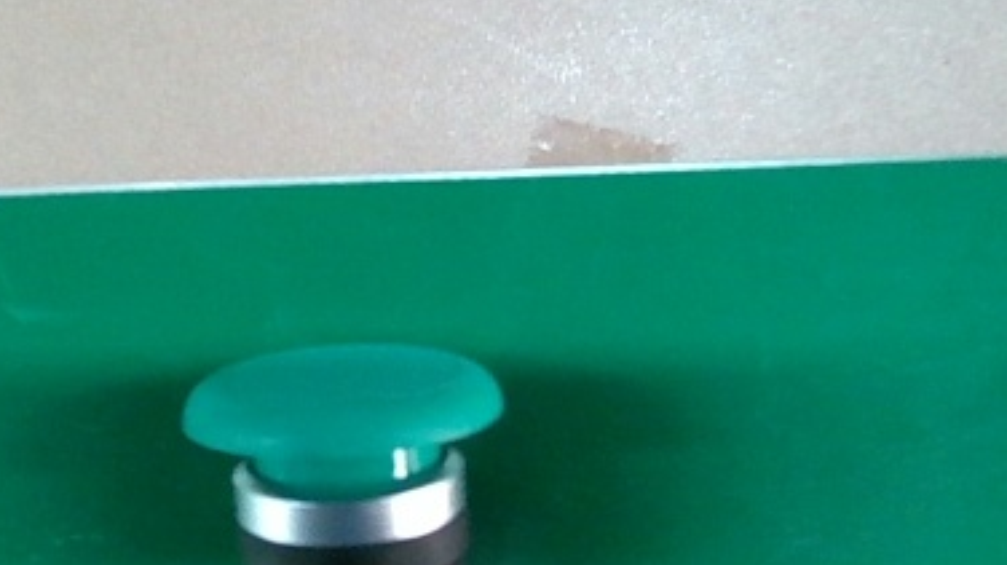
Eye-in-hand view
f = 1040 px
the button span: 0.041 m
